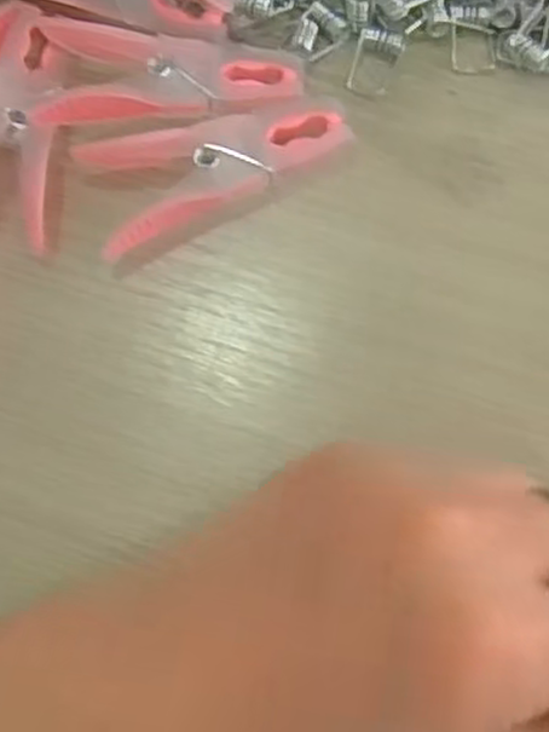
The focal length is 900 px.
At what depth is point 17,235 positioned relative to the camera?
0.869 feet

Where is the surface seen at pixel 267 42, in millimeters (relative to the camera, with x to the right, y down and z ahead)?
(-2, -104, 280)

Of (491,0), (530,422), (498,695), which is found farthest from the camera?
(491,0)

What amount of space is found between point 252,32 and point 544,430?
5.95 inches

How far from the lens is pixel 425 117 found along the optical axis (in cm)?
26.6

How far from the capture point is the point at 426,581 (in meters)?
0.168

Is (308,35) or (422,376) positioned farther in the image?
(308,35)

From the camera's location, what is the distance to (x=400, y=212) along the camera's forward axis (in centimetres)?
25.7

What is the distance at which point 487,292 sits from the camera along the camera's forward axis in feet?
0.821

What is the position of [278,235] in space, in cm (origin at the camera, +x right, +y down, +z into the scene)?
(0.1, -3.8, 26.1)

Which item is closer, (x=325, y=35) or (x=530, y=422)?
(x=530, y=422)

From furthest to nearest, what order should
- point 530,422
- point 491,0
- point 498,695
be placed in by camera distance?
point 491,0, point 530,422, point 498,695

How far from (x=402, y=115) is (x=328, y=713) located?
0.172 metres

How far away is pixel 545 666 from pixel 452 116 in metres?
0.165

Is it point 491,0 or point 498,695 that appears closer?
point 498,695

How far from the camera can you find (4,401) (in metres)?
0.255

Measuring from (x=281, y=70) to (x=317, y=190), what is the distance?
0.130ft

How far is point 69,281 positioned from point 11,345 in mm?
24

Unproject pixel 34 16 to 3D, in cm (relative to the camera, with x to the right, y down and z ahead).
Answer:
(-7.5, -10.9, 27.4)

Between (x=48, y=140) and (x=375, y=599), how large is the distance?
16.7cm

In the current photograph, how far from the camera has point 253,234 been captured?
0.860ft

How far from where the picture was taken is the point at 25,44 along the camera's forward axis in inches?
10.61

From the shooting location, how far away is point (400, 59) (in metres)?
0.272
